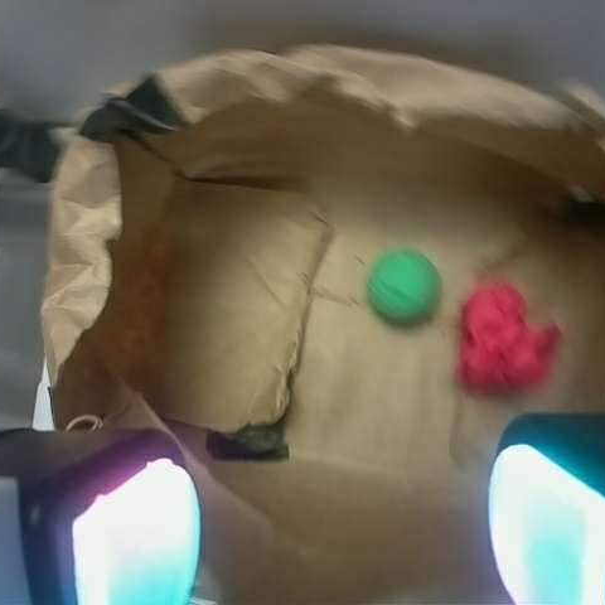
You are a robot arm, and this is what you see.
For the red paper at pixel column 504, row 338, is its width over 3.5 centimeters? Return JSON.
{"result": true}
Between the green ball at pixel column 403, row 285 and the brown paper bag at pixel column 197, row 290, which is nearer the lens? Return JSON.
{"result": "green ball"}
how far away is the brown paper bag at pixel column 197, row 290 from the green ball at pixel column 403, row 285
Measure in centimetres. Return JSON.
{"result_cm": 13.4}
